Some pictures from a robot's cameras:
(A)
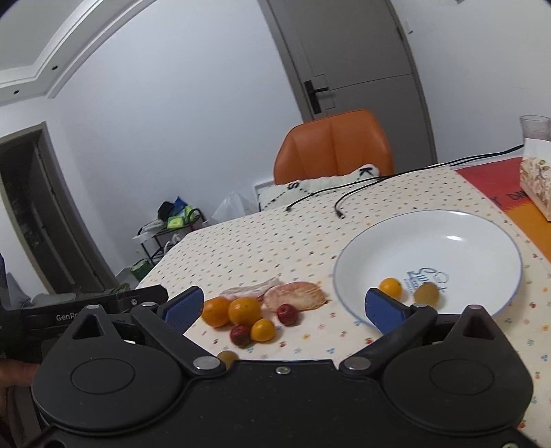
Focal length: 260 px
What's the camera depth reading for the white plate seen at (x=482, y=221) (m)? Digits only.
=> 0.24
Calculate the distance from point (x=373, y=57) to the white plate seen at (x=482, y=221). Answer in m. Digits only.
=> 1.63
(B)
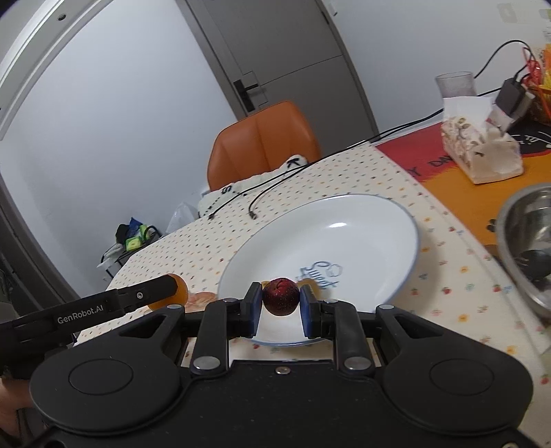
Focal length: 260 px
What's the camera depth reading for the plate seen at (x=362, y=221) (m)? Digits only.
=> 0.28
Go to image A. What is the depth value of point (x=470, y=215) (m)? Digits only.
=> 0.26
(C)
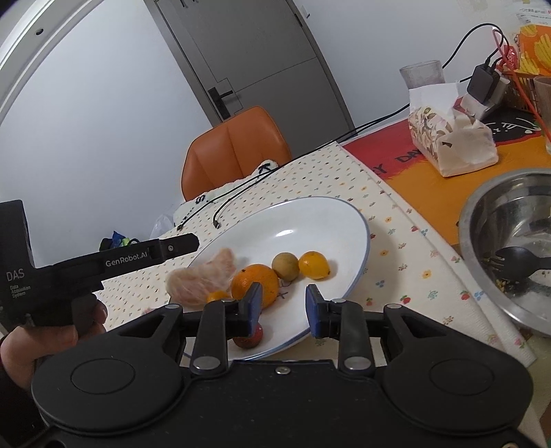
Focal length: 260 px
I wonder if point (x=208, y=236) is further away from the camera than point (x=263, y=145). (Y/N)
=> N
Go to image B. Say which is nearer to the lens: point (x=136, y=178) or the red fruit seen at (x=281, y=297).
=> red fruit seen at (x=281, y=297)
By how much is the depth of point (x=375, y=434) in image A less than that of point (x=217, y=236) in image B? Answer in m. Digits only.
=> 0.45
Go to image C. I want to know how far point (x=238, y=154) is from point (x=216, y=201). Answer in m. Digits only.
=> 0.39
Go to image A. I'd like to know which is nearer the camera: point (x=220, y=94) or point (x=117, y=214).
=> point (x=220, y=94)
